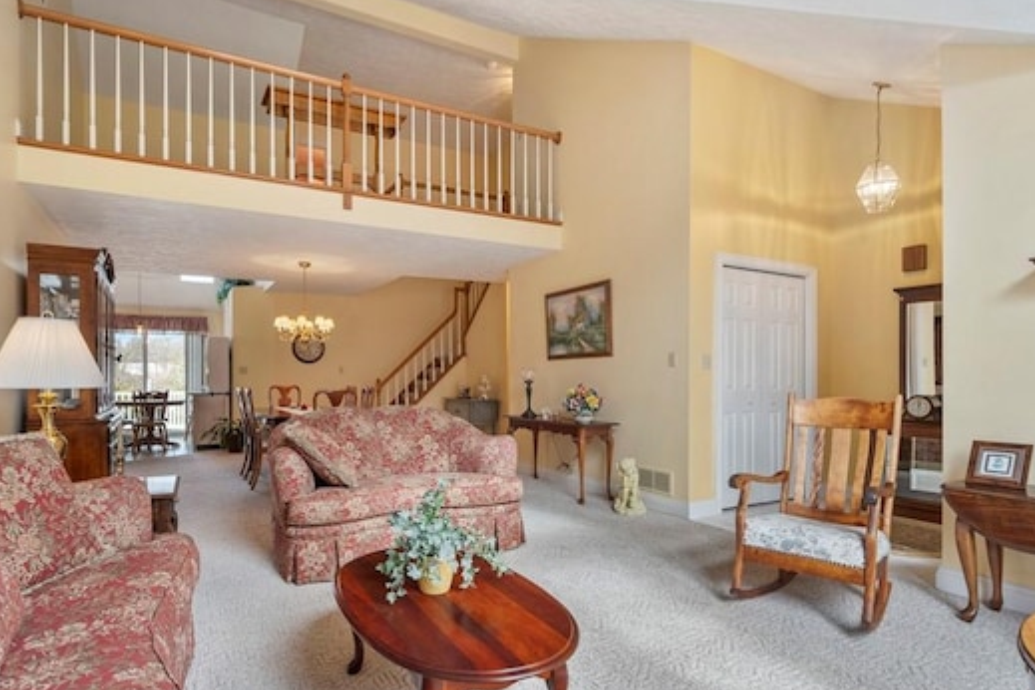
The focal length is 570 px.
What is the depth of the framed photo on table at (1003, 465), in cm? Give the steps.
Endpoints: (968, 459), (1030, 467)
Real size: about 28.8 cm
Size in the image = sqrt((1030 - 968)^2 + (467 - 459)^2) = 63 px
Distance from the camera = focal length * real size / size in the image = 570 * 28.8 / 63 = 260.6 cm
